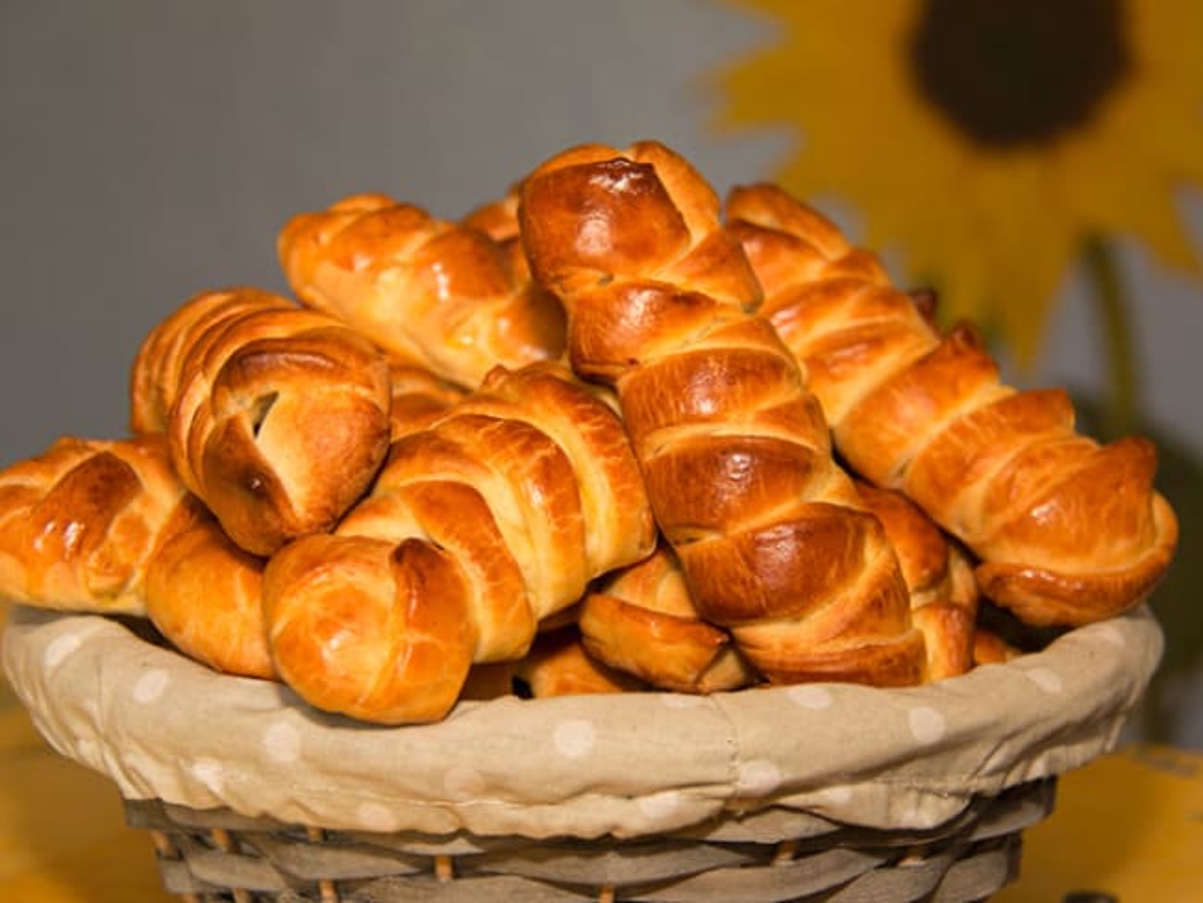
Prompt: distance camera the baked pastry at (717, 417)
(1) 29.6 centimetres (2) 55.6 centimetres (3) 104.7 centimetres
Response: 2

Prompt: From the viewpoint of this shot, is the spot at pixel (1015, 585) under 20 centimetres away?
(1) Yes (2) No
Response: 2

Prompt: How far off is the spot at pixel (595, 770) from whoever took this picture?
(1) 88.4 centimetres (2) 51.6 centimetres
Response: 2

